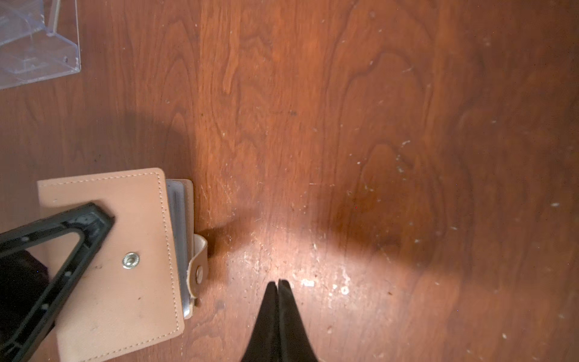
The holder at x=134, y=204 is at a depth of 121 mm.
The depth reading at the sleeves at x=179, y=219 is 144 mm.
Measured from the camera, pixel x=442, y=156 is 101 mm away.
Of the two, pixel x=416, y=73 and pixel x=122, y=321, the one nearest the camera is pixel x=416, y=73.
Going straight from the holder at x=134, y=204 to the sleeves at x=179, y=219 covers 30 mm.
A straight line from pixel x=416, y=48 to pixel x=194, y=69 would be 138 mm long.
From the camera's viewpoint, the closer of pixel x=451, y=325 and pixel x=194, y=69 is pixel x=451, y=325.
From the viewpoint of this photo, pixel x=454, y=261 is 103 mm away.
